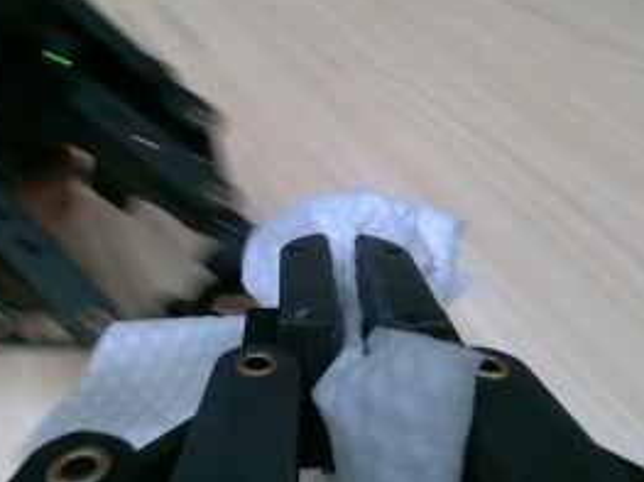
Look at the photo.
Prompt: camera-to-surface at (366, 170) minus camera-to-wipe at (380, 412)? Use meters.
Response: 0.185 meters behind.

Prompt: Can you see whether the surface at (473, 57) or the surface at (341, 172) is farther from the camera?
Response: Probably the surface at (473, 57).

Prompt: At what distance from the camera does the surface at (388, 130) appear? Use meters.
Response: It's 0.265 meters away.

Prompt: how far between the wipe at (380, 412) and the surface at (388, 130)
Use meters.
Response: Best guess: 0.218 meters.

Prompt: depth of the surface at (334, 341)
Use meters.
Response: The camera is 0.074 meters from the surface at (334, 341).

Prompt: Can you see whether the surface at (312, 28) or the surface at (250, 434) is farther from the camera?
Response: I think the surface at (312, 28).

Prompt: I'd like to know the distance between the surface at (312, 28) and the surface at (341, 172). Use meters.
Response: That's roughly 0.125 meters.

